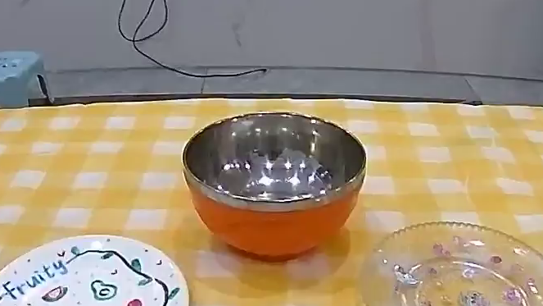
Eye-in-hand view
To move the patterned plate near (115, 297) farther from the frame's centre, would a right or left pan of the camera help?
Right.
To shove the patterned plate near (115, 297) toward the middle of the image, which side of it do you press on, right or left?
Left.
